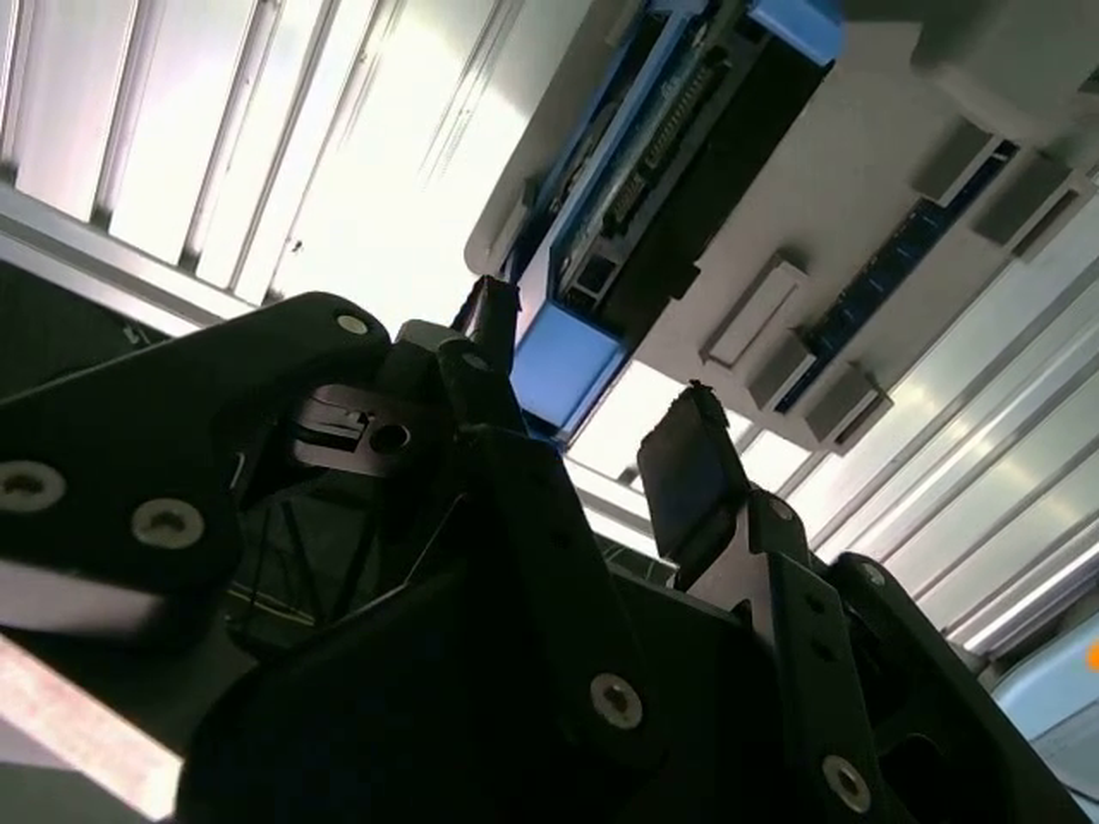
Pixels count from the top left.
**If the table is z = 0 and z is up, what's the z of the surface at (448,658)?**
Measured up from the table, the surface at (448,658) is at 251 mm.

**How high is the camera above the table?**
The lens's height over the table is 298 mm.

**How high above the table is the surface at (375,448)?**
Relative to the table, the height of the surface at (375,448) is 213 mm.

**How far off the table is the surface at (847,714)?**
Relative to the table, the height of the surface at (847,714) is 249 mm.

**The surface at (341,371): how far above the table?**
Measured up from the table, the surface at (341,371) is at 213 mm.

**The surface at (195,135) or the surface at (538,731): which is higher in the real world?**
The one that's higher is the surface at (538,731).

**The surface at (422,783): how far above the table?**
Relative to the table, the height of the surface at (422,783) is 264 mm.

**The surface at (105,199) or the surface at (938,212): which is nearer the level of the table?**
Of the surface at (105,199) and the surface at (938,212), the surface at (105,199) is lower.

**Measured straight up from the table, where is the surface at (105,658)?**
The surface at (105,658) is 259 mm above the table.

